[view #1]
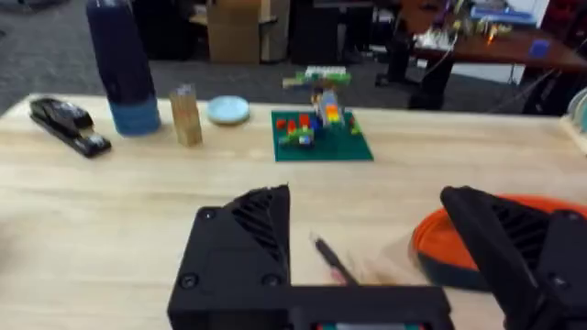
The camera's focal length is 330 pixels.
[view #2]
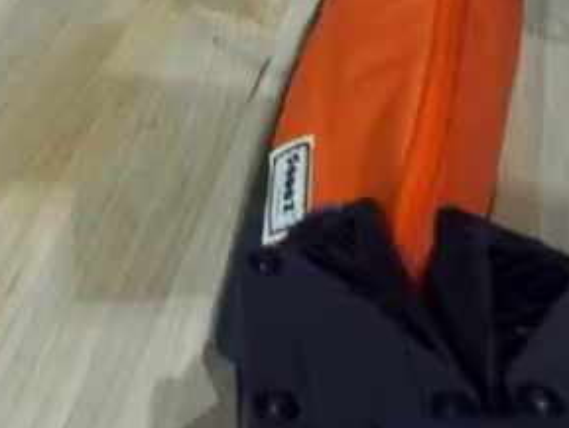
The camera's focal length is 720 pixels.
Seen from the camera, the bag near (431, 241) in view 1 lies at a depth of 13.9 inches.
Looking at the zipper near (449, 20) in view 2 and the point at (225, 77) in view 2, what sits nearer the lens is the zipper near (449, 20) in view 2.
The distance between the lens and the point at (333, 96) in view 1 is 21.4 inches.
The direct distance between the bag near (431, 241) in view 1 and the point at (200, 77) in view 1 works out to 114.2 inches.
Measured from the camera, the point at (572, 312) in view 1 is 3.8 inches away.
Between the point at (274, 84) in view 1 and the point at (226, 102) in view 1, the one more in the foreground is the point at (226, 102) in view 1.
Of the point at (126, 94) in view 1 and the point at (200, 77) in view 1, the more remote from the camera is the point at (200, 77) in view 1.
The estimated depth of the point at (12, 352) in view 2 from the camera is 9.2 inches.
